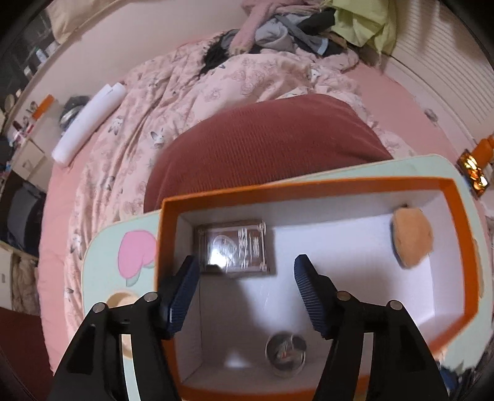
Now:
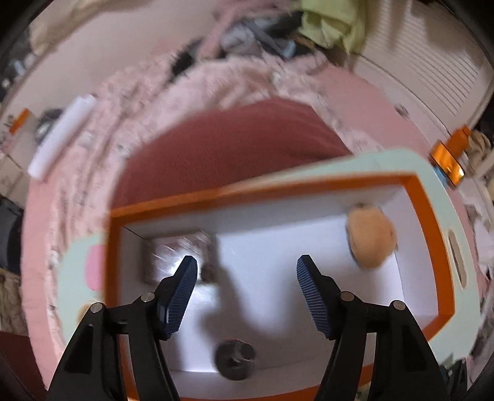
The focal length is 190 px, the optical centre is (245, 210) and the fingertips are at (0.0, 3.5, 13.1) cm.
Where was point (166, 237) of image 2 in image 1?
[219, 225]
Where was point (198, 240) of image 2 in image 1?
[257, 230]
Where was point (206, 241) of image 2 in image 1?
[263, 232]
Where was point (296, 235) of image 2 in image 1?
[345, 231]
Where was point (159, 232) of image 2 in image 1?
[212, 221]
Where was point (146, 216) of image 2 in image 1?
[199, 205]
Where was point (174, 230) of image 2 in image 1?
[229, 220]
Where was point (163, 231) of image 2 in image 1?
[217, 220]
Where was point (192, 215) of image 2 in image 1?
[247, 205]
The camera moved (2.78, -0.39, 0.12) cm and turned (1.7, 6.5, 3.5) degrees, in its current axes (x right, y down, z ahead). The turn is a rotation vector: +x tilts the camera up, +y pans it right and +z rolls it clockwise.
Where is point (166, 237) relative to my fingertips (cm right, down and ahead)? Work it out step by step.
In image 1: (219, 225)
Lens distortion: too large to triangulate
Estimated depth ≈ 14.0 cm
Right of the camera ≈ -6.2 cm
Down from the camera ≈ 2.1 cm
Offset = (right, down, depth) − fingertips = (-6.2, 2.1, 14.0) − (0.0, 3.5, 13.1) = (-6.2, -1.4, 0.9) cm
Between the fingers? no
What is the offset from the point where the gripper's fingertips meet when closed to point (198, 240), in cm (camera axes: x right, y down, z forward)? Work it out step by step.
In image 1: (257, 230)
Lens distortion: small
Corrected for the turn = (257, 230) rotated by (-1.7, -6.5, -3.5) degrees = (237, 236)
Shift in x = 237 − 198 = 39 px
Pixels from centre = 237 − 245 = -8 px
Depth = (focal length × move right − pixels from centre × move ahead) ÷ shift = (190 × 2.78 − (-8) × 0.12) ÷ 39 = (528.2 − (-0.96)) ÷ 39 = 529.16 ÷ 39 = 13.6 cm
Right of the camera = (x − centre x) × depth ÷ focal length = (198 − 245) × 13.6 ÷ 190 = -3.4 cm
Down from the camera = (y − centre y) × depth ÷ focal length = (240 − 210) × 13.6 ÷ 190 = 2.1 cm
Offset = (right, down, depth) − fingertips = (-3.4, 2.1, 13.6) − (0.0, 3.5, 13.1) = (-3.4, -1.4, 0.5) cm
Between the fingers? maybe
